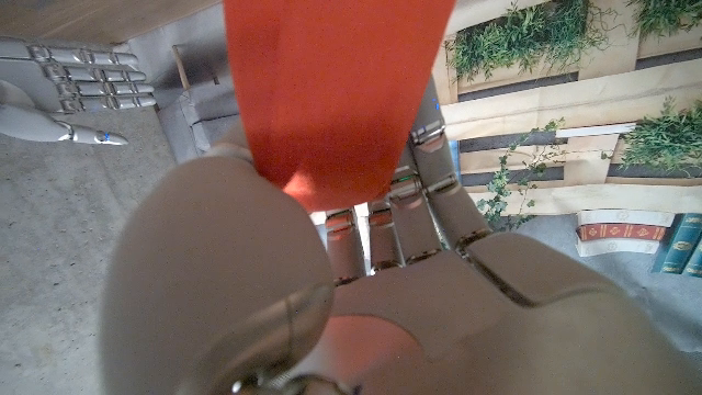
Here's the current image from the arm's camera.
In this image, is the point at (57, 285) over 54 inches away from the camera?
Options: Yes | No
No
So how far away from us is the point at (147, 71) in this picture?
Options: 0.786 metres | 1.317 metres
0.786 metres
